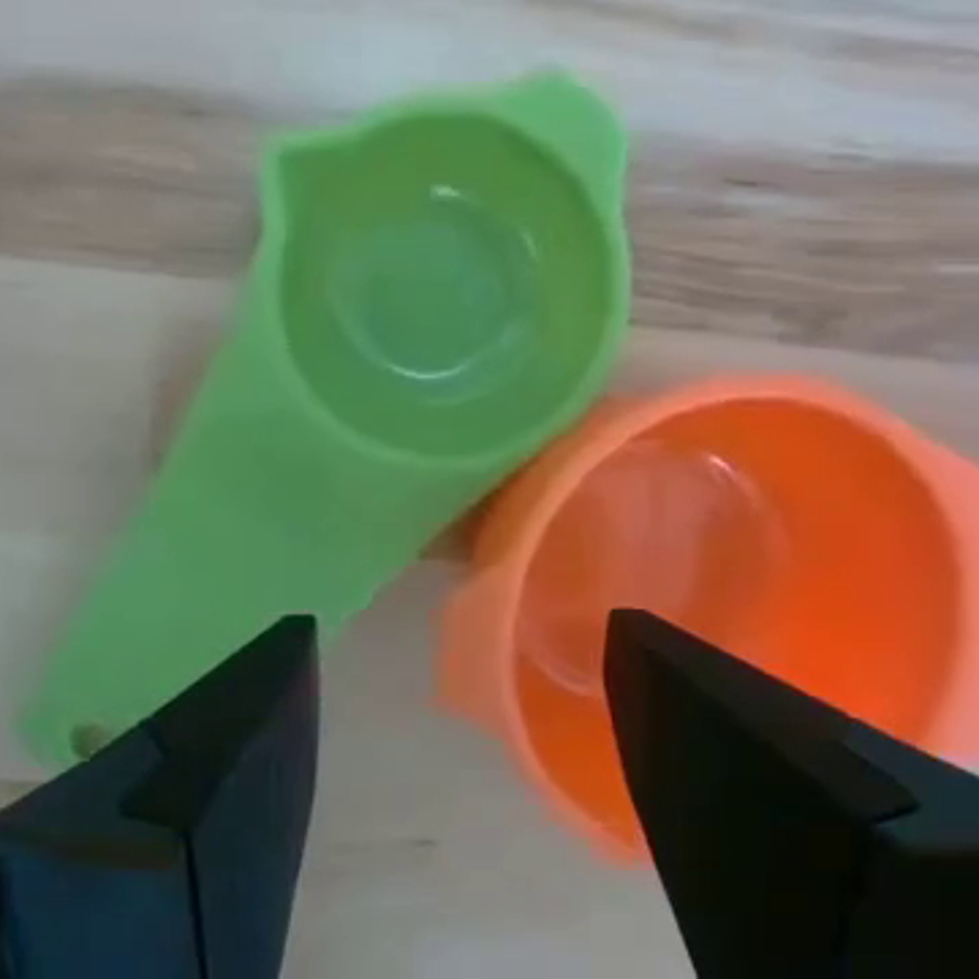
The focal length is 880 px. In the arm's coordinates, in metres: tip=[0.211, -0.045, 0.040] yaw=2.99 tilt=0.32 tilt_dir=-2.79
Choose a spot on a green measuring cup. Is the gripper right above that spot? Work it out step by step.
Green measuring cup: at (417, 354)
Going straight down, the gripper lands at: (365, 561)
Gap right in the picture ≈ 0.010 m
Gap up in the picture ≈ 0.035 m
Picture right, in the arm's axes = (cos(yaw), sin(yaw)) = (cos(2.99), sin(2.99)) = (-0.989, 0.151)
Picture up, in the arm's axes = (-sin(yaw), cos(yaw)) = (-0.151, -0.989)
Move = gap right × picture right + gap up × picture up = 0.010 × (-0.989, 0.151) + 0.035 × (-0.151, -0.989) = (-0.015, -0.033) m
Target = tip + move = (0.211, -0.045) + (-0.015, -0.033) = (0.196, -0.078) m
Distance to move = √((-0.015)² + (-0.033)²) = 0.036 m
Lined up (within 0.02 m)? 0.036 ≥ 0.02, so no
